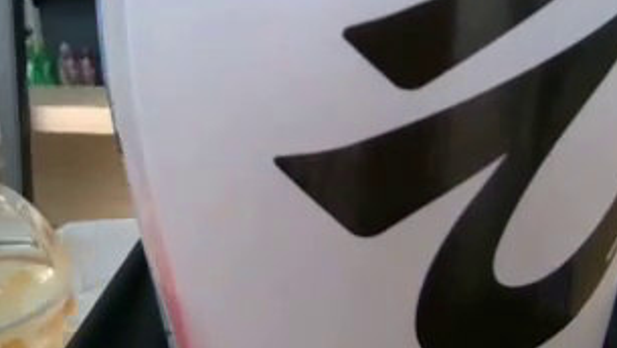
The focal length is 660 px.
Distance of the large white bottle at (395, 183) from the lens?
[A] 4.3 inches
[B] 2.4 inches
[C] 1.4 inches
[B] 2.4 inches

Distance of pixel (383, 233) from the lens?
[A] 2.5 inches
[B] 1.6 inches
[A] 2.5 inches

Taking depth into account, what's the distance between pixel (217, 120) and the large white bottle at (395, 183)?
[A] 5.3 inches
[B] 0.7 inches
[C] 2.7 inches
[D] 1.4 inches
[B] 0.7 inches

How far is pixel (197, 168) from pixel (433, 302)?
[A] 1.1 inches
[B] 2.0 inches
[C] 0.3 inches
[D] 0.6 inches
[A] 1.1 inches

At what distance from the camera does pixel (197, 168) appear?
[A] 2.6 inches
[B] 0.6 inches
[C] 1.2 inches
[A] 2.6 inches

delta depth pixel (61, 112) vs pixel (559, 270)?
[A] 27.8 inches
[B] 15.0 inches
[B] 15.0 inches

